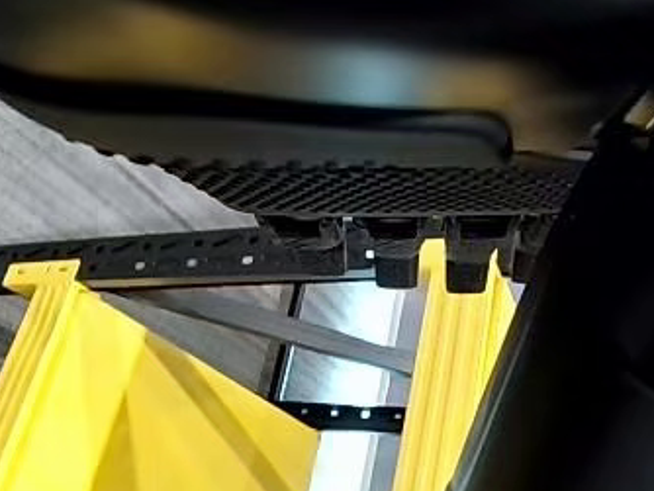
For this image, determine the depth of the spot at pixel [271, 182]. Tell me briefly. Its depth is about 3.8 in.
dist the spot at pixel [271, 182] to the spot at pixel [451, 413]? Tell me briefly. About 12.0 in.
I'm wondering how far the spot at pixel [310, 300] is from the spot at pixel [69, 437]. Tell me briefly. Close to 25.6 in.
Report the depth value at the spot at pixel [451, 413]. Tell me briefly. Estimated at 14.3 in.
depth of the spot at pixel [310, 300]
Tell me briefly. Looks like 46.5 in.
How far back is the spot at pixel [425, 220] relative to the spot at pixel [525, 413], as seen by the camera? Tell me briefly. Around 3.0 in deeper.
